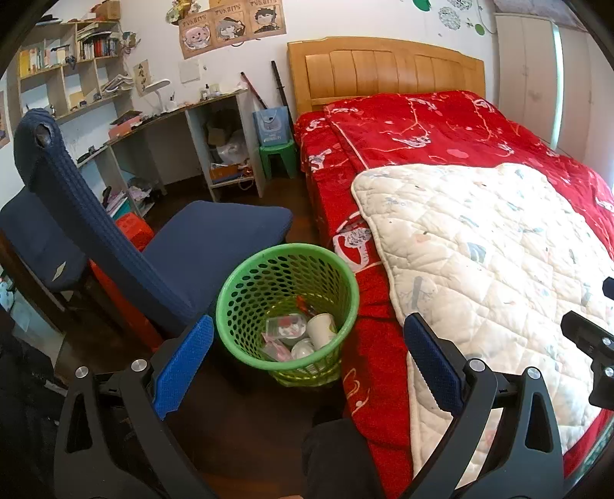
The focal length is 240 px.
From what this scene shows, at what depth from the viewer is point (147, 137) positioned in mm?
1627

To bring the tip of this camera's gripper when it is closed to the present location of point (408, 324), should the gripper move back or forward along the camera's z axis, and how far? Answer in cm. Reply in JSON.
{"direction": "back", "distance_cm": 2.8}

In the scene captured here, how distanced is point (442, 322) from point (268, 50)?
196.7 cm

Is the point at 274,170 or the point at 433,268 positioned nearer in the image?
the point at 433,268

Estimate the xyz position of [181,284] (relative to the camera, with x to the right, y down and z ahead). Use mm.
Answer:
(-291, 83, 481)

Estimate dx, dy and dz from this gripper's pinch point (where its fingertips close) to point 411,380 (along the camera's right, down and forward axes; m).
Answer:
(0.127, 0.128, 0.109)

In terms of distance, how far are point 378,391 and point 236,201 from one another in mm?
1579

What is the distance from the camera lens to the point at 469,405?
4.4 centimetres

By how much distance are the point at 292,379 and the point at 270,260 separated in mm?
275

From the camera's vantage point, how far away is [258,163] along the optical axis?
1.606m

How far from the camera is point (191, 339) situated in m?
0.086

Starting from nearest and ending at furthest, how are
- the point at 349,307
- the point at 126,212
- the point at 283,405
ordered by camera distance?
the point at 349,307 → the point at 283,405 → the point at 126,212

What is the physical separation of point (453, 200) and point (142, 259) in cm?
57.9

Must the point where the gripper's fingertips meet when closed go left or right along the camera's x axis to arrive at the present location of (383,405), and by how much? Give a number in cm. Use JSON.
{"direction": "right", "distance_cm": 9.5}

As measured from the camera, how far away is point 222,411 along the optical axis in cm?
63.5

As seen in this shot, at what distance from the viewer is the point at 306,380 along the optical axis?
468mm

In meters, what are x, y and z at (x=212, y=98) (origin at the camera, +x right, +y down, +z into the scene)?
(-0.604, -0.937, 1.183)

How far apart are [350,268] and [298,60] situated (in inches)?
64.50

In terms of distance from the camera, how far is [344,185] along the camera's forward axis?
68.3cm

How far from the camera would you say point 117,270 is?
0.273 metres

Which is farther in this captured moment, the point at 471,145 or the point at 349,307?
the point at 471,145

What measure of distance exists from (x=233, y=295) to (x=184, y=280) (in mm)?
135

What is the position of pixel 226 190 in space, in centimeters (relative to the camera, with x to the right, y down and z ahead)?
(-65.5, -45.2, 176.0)

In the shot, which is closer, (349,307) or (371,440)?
(371,440)

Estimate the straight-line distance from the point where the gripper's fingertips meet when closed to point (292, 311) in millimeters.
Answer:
514

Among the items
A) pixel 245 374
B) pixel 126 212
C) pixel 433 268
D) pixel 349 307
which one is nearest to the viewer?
pixel 433 268

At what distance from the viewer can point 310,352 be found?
0.514 m
